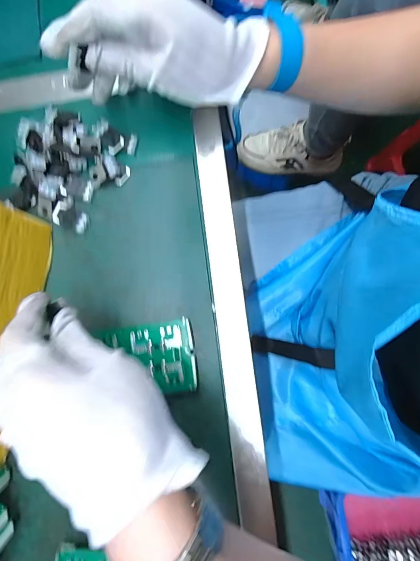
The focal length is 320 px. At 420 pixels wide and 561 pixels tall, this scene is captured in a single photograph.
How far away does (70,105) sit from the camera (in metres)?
0.292

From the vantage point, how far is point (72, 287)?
264mm

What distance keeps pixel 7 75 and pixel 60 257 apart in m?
0.196

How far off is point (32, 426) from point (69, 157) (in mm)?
219

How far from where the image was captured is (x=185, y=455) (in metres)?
0.145

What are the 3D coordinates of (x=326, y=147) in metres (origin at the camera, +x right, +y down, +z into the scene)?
(0.263, -0.301, 0.716)

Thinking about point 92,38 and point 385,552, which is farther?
point 385,552

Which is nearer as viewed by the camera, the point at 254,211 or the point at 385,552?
the point at 254,211

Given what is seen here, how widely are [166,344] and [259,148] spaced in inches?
27.29

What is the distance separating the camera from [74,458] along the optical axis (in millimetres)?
147

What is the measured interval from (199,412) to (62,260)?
16.9 cm

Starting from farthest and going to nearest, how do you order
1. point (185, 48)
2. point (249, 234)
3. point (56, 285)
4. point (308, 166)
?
point (308, 166)
point (249, 234)
point (56, 285)
point (185, 48)

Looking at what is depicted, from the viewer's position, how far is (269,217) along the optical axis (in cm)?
44.3

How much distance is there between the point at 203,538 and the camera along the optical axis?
5.30 inches

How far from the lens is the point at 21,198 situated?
0.938 feet

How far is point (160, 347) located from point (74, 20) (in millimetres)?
239

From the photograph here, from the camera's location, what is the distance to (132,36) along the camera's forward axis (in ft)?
0.731

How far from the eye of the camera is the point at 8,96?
0.296 meters

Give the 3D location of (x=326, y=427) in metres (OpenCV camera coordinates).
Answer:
(0.146, 0.182, 0.393)

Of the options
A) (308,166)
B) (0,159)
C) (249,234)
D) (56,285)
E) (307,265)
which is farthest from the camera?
(308,166)

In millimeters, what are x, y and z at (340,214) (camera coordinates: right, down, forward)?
(177, -89, 427)

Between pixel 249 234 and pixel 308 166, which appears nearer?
pixel 249 234
